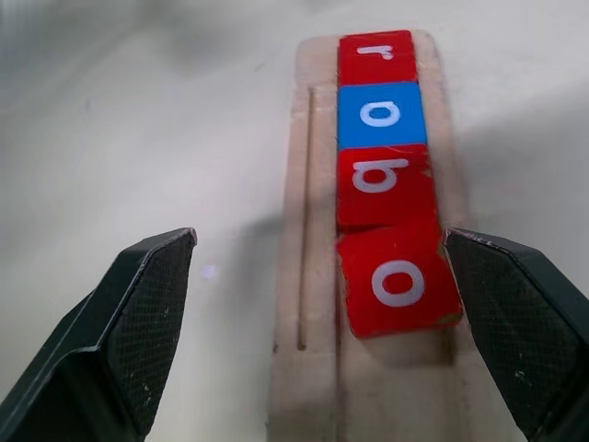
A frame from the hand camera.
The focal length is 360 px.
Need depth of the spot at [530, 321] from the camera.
2.6 inches.

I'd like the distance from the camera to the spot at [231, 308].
4.7 inches.

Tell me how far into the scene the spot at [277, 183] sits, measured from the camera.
5.5 inches.

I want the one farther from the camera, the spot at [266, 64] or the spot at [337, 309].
The spot at [266, 64].

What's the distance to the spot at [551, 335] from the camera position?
2.4 inches.

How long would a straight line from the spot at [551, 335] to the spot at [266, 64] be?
6.1 inches.

